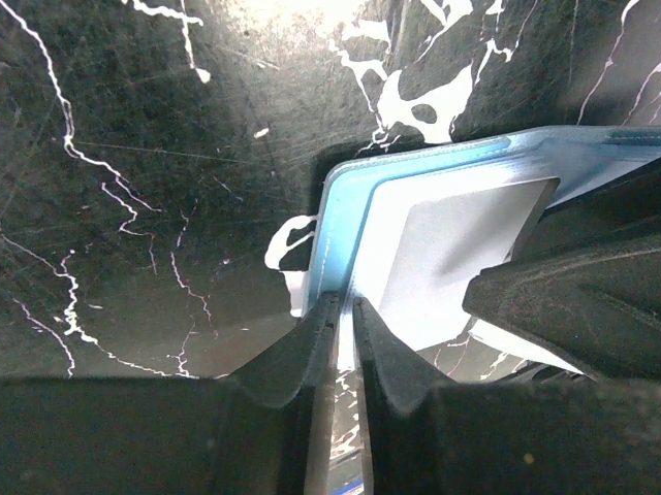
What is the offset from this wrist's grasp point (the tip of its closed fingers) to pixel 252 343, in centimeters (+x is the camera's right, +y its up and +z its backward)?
(-3.1, -1.4, -0.4)

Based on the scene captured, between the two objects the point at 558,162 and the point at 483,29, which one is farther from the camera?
the point at 558,162

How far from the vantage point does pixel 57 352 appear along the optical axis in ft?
0.385

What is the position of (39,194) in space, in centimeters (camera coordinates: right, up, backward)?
(-5.5, 1.0, -8.7)

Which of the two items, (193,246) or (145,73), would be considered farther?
(193,246)

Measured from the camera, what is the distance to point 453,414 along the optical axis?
0.109 ft

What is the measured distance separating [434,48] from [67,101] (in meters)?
0.075

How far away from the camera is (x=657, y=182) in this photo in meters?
0.129

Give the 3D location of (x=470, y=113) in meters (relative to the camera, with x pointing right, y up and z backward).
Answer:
(0.038, 0.036, -0.120)

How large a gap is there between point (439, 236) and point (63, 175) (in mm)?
102

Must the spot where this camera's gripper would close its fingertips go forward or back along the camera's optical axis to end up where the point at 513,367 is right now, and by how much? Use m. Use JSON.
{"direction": "forward", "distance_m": 0.169}

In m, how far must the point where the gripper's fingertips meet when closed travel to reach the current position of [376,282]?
0.014

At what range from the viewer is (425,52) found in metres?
0.101

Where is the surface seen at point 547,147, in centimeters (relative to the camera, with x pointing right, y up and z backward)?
(6.9, 3.1, -13.8)

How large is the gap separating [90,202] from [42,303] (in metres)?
0.031

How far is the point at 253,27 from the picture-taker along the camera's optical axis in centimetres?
8.2

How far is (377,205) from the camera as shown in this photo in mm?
123

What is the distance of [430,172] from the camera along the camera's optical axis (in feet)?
0.407

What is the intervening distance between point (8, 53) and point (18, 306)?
5.8 centimetres

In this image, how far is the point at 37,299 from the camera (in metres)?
0.103

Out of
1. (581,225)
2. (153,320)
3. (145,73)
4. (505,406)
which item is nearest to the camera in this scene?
(505,406)

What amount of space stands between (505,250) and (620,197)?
40mm

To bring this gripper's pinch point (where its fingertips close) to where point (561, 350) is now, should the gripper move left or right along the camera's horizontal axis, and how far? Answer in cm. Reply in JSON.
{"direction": "right", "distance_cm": 6.3}

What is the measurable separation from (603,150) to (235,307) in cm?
13.3

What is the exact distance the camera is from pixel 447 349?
0.236 m

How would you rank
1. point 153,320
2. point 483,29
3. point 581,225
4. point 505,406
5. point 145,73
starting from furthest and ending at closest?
point 581,225 > point 153,320 > point 483,29 > point 145,73 > point 505,406
